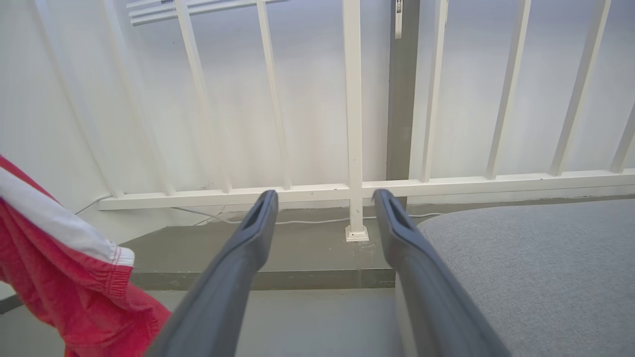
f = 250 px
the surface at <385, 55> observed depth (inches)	32
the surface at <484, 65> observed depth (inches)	31
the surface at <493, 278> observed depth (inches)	12
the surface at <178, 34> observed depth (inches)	32
